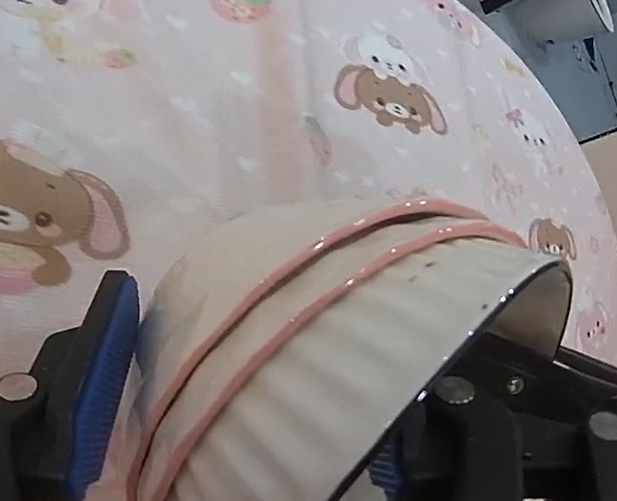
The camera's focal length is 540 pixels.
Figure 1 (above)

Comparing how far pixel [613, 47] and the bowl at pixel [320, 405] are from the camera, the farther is pixel [613, 47].
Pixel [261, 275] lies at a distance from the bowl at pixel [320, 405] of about 0.027 m.
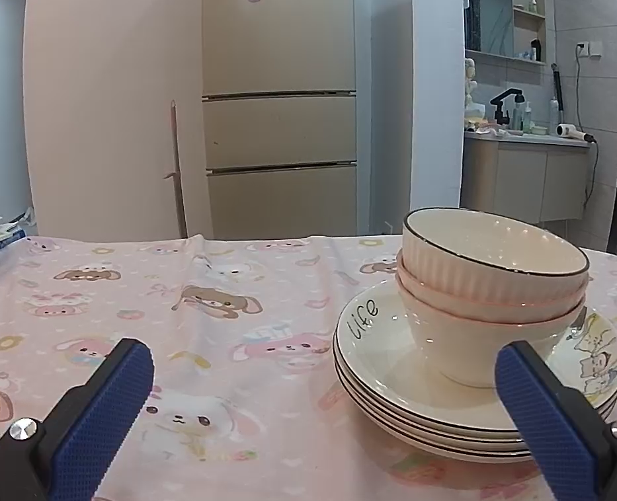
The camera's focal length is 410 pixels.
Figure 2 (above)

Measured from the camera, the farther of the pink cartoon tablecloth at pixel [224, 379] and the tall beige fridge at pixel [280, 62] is the tall beige fridge.
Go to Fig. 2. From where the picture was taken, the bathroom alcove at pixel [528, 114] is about 1.808 m away.
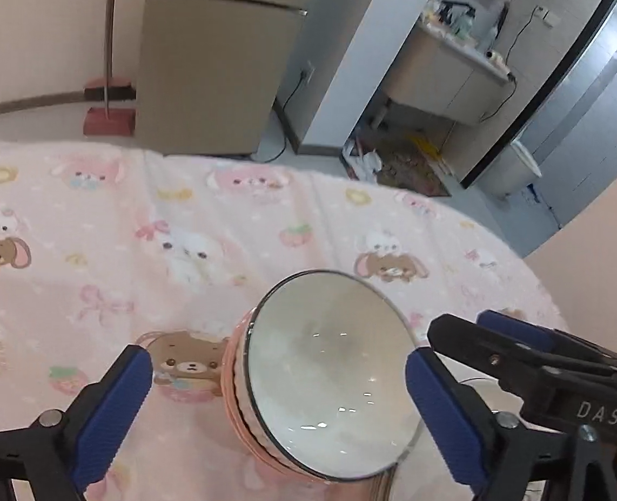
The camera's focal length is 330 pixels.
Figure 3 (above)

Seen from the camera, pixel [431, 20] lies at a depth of 1.100 m.
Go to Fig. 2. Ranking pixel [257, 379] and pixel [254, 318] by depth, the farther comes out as pixel [254, 318].
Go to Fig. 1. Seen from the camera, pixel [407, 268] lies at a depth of 0.092 m.
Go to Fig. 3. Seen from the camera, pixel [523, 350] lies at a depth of 0.103 m.
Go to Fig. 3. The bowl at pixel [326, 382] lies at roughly 0.185 m from the camera.
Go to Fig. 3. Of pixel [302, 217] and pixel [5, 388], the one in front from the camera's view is pixel [5, 388].
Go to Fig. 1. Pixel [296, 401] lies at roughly 0.078 m from the camera.
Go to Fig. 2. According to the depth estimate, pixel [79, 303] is 0.369 m from the camera.
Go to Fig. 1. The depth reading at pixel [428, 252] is 0.097 m.
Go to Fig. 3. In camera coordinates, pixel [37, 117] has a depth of 1.012 m.
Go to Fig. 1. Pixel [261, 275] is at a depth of 0.094 m.
